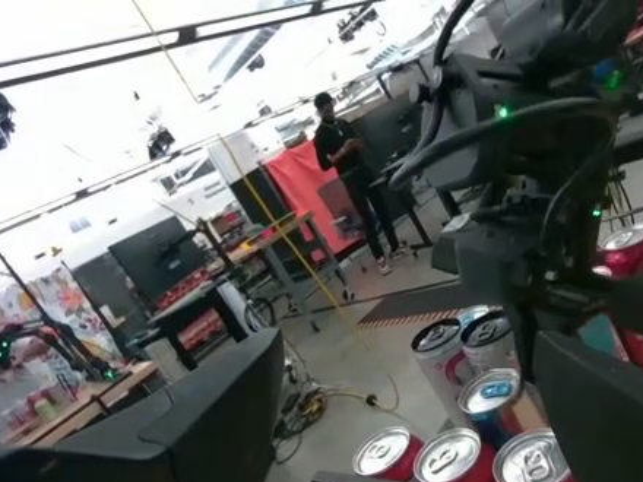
From the fingertips, how far forward (along the gripper axis) is the silver can seen at (487, 341)? A rough figure will do. Don't use digits.
Twenty-six centimetres.
My fingers vs the silver can seen at (487, 341): how far apart, left to right? A rough figure will do. Don't use digits.
Right nine centimetres.
